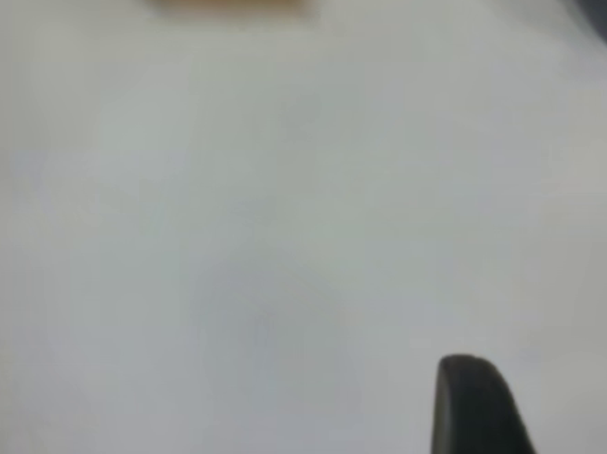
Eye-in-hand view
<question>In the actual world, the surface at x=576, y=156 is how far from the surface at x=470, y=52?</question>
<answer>About 8.1 centimeters</answer>
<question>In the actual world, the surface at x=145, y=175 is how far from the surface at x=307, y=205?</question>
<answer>About 7.8 centimeters</answer>
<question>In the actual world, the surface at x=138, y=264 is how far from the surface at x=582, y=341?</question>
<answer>About 24.6 centimeters</answer>
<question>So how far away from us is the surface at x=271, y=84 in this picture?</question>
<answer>About 37.3 centimeters</answer>
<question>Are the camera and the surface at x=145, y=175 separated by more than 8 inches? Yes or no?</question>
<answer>Yes</answer>
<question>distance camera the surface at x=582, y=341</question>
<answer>About 46.8 centimeters</answer>
